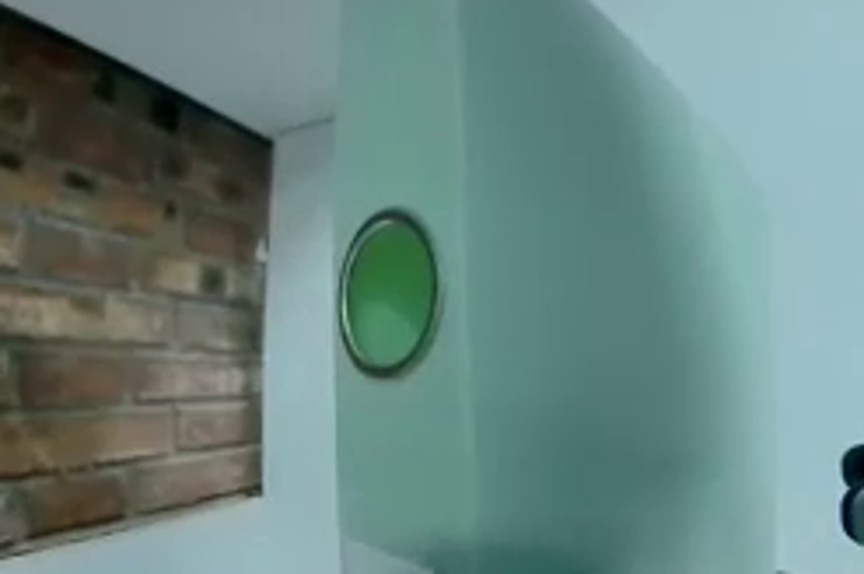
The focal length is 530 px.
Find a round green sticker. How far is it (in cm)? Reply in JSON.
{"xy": [390, 295], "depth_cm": 7.8}
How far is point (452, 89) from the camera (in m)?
0.072
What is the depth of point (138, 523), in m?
0.493
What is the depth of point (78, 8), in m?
0.322
